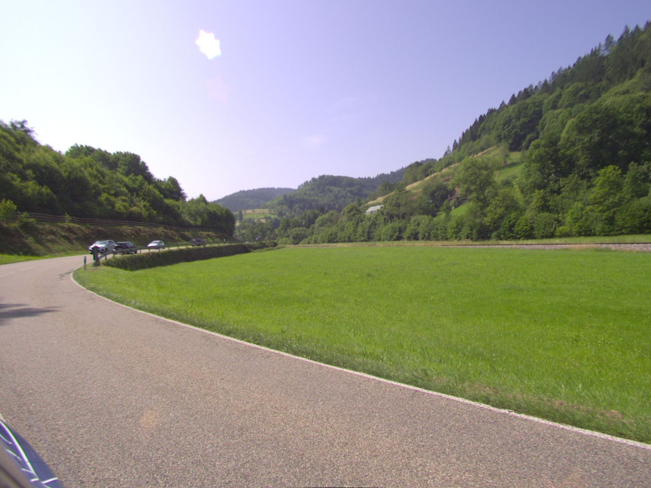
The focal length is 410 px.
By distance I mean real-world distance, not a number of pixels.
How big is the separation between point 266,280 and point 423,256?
22.5 meters

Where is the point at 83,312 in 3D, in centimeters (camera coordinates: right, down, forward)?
(-567, 156, 974)

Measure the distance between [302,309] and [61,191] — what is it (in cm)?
6675

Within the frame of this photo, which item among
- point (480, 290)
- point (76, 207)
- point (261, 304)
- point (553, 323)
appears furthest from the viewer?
point (76, 207)

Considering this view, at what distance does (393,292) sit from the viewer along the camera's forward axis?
70.5 feet

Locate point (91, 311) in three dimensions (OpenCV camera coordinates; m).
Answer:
(-5.65, 1.58, 10.04)

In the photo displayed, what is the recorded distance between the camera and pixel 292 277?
32773mm

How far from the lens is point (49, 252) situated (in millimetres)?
49069

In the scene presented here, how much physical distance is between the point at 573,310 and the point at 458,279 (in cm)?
1073

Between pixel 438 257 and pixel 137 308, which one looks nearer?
pixel 137 308

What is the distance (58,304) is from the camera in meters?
11.2

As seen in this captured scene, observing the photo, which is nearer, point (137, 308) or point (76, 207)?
point (137, 308)

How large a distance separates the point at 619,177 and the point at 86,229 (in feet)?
313

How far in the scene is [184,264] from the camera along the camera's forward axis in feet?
205

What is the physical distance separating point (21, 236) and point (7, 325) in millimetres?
49693

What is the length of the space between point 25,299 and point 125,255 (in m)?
37.9

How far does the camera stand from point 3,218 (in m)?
52.9

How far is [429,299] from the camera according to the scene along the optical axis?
1862 cm

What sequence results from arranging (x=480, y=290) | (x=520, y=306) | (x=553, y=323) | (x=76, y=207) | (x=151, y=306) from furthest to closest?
(x=76, y=207) → (x=480, y=290) → (x=520, y=306) → (x=553, y=323) → (x=151, y=306)

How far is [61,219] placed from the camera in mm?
64342

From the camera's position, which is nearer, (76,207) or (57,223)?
(57,223)

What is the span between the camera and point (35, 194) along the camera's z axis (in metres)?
58.7

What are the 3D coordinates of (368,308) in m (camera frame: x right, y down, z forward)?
(1.83, 2.63, 17.15)
